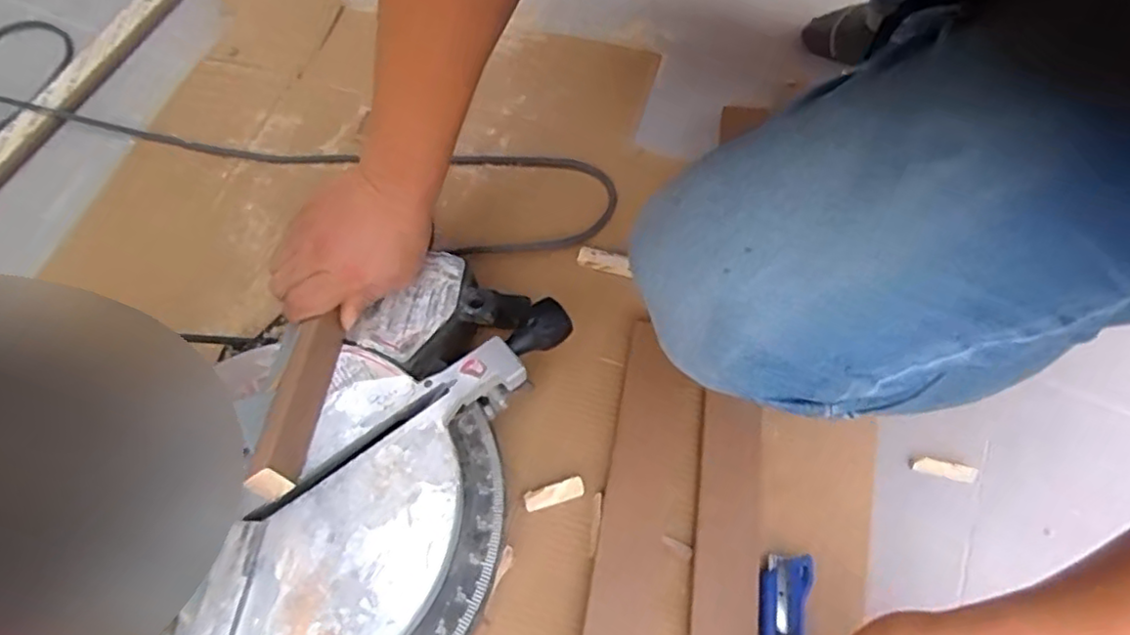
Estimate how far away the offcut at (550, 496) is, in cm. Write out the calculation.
Endpoints: (524, 505), (583, 484)
Real size ≈ 5.3 cm
Size in the image = √((583 − 524)² + (505 − 484)²) = 63 px
Focal length ≈ 660 px
Depth = focal length × real size / size in the image = 660 × 5.3 / 63 = 55.5 cm
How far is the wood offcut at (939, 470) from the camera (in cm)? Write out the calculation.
Endpoints: (909, 461), (977, 476)
Real size ≈ 5.9 cm
Size in the image = √((977 − 909)² + (476 − 461)²) = 70 px
Depth = focal length × real size / size in the image = 660 × 5.9 / 70 = 55.6 cm
